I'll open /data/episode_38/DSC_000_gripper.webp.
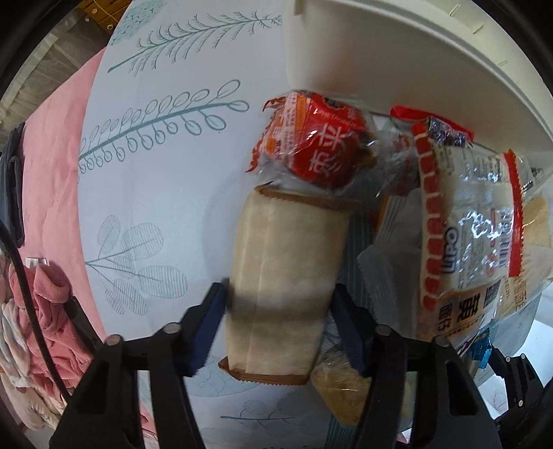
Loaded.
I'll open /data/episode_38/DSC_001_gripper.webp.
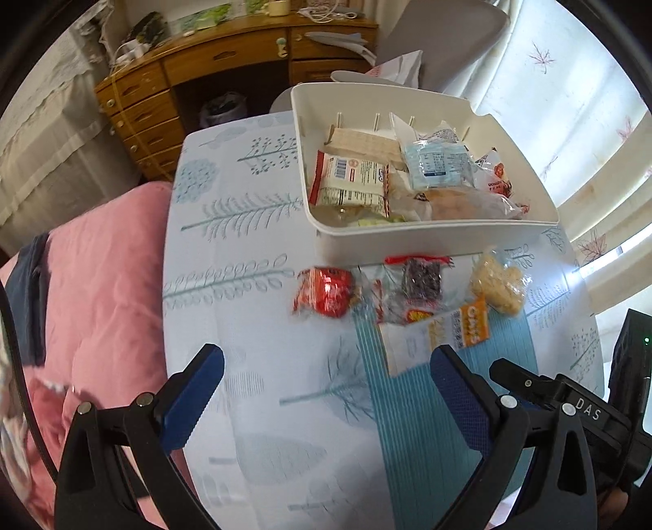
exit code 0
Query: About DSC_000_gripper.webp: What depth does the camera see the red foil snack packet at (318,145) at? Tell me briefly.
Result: Somewhere near 8.4 centimetres.
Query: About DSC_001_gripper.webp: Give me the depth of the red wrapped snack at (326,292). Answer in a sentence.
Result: The red wrapped snack at (326,292) sits about 22.3 centimetres away.
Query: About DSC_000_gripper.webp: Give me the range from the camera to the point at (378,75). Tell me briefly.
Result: About 6.2 centimetres from the camera.
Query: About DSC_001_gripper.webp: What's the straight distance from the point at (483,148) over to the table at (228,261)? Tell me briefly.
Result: Roughly 42.7 centimetres.
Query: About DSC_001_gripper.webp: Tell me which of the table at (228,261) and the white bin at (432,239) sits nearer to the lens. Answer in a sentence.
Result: The white bin is closer to the camera.
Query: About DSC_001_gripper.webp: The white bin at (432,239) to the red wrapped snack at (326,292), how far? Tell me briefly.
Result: Approximately 10.9 centimetres.
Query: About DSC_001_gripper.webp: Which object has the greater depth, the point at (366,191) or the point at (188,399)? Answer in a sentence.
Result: I'd go with the point at (366,191).
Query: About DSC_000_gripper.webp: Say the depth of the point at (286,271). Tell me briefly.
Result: Estimated at 10.4 centimetres.
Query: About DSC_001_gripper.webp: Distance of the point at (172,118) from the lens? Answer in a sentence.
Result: It's about 78.3 centimetres away.
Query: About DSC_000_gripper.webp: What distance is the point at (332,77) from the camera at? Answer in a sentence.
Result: The point at (332,77) sits about 7.3 centimetres away.
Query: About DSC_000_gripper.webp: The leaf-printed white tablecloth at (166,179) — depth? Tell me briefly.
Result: About 11.7 centimetres from the camera.
